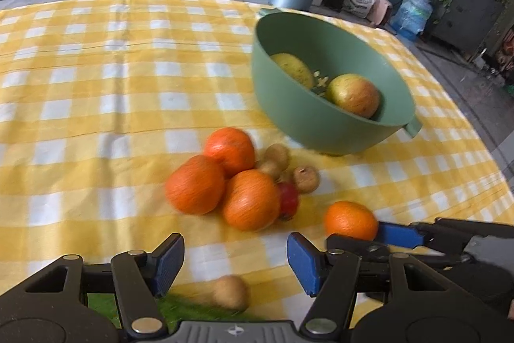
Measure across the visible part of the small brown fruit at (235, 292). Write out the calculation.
Physical span ≈ 2.4 cm
Endpoints: (212, 291), (249, 294)
Span in the image = √((249 - 212)² + (294 - 291)²) = 37 px
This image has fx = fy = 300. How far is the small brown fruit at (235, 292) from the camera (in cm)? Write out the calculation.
Depth = focal length × physical span / span in the image = 300 × 2.4 / 37 = 19.5 cm
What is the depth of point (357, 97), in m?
0.308
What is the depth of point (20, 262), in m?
0.166
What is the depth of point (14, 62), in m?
0.273
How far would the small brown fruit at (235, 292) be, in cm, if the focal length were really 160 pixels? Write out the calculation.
Depth = focal length × physical span / span in the image = 160 × 2.4 / 37 = 10.4 cm
